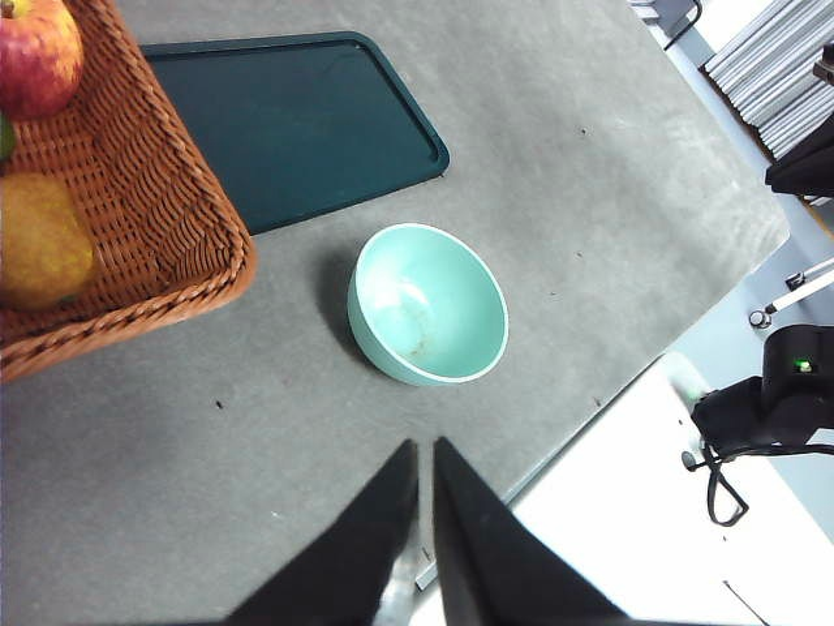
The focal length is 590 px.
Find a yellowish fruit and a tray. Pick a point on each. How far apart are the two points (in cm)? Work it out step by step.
Yellowish fruit: pixel (42, 241), depth ≈ 29.0 cm
Tray: pixel (293, 124), depth ≈ 48.1 cm
Offset across the image ≈ 14.3 cm
Depth offset = 48.1 - 29.0 = 19.1 cm
Straight-line distance = sqrt(offset across the image^2 + depth offset^2) = sqrt(14.3^2 + 19.1^2) = 23.9 cm
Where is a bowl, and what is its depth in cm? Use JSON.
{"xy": [428, 304], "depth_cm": 47.2}
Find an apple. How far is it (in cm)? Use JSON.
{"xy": [39, 55], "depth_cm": 31.6}
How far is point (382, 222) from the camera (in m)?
0.490
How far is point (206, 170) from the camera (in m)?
0.349
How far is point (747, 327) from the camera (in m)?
2.259
